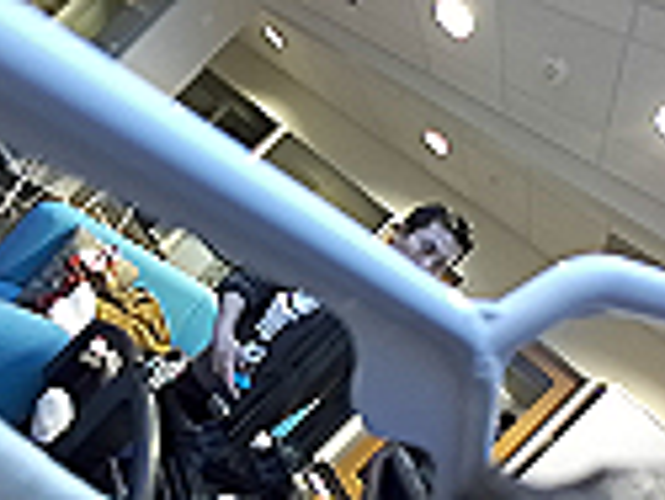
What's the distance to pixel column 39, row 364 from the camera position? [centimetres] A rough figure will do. Roughly 97 centimetres.
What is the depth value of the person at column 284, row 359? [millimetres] The person at column 284, row 359 sits about 1132 millimetres away.
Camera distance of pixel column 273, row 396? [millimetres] Pixel column 273, row 396 sits about 1122 millimetres away.
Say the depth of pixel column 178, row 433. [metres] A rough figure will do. Roughly 1.08 metres.
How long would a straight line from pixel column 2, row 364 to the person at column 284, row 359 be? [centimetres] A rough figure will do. Around 58 centimetres, point to point.
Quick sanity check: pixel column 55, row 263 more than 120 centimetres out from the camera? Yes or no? yes
